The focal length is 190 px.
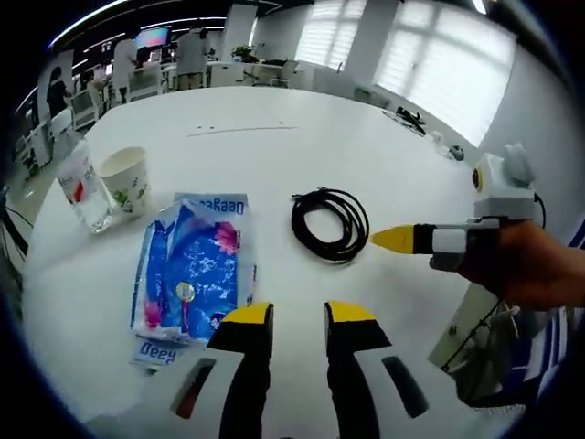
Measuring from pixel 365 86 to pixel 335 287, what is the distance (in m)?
3.197

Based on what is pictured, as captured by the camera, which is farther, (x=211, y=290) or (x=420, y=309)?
(x=420, y=309)

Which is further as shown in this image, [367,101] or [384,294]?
[367,101]

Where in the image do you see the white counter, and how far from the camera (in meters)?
[274, 110], 0.588 meters

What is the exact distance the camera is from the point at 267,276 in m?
0.203

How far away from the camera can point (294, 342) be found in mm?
161

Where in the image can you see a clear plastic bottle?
(80,187)

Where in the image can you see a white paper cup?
[126, 181]

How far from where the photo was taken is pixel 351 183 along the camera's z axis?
1.207 ft

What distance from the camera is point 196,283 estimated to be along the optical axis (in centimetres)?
15.7

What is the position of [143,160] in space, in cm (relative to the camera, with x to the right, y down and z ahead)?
(-19.1, -7.1, 17.4)

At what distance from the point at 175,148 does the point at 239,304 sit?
1.129 ft

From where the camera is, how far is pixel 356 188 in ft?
1.175

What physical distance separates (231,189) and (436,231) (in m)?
0.272

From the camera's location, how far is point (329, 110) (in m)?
0.750

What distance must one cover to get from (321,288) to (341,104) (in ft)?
3.407

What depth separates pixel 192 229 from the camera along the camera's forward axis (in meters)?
0.181

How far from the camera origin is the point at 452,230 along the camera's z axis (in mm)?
134

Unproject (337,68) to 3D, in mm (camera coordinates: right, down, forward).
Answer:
(701, -2705, 2683)

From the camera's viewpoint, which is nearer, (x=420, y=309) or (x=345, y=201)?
(x=420, y=309)
